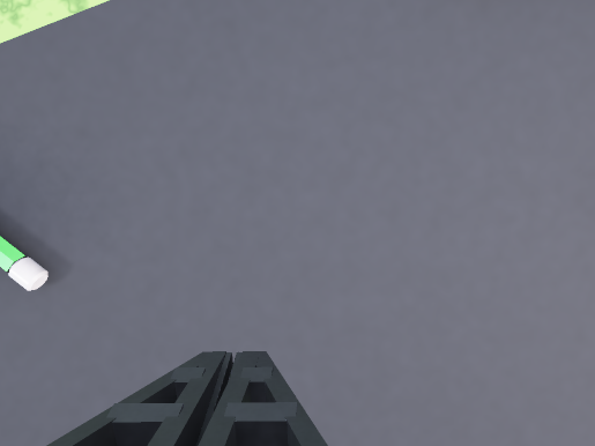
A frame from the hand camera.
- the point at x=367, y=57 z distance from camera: 6.5 inches
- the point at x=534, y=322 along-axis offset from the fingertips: 2.4 inches
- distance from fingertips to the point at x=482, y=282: 3.9 inches
